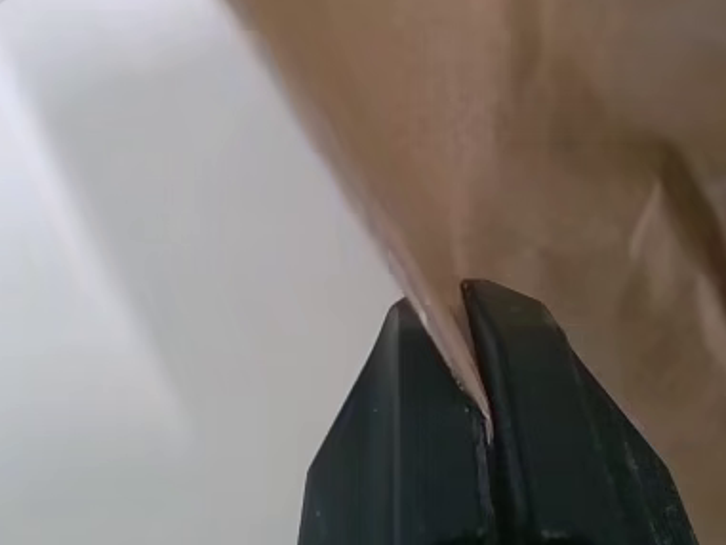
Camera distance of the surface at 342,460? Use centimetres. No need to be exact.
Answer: About 7 centimetres
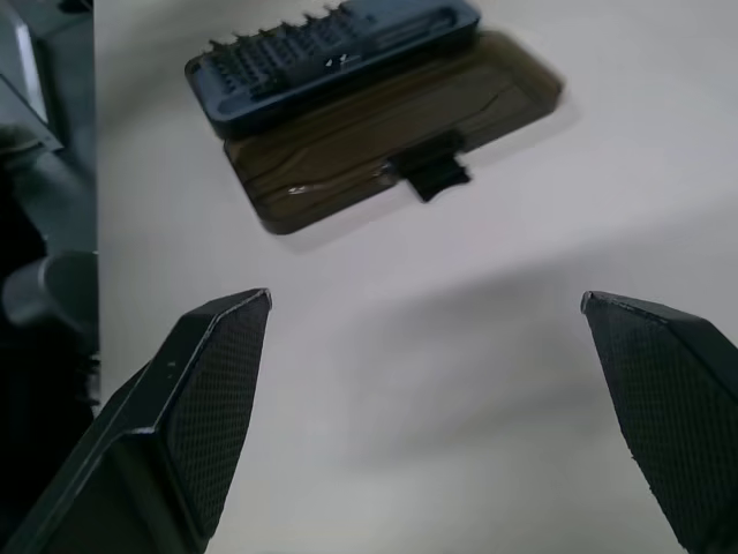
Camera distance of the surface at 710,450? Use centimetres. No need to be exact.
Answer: About 6 centimetres
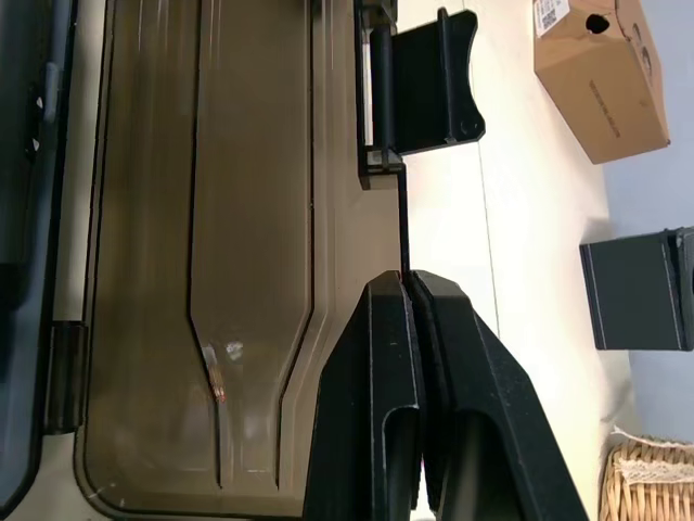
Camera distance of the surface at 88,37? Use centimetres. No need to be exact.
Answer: About 13 centimetres
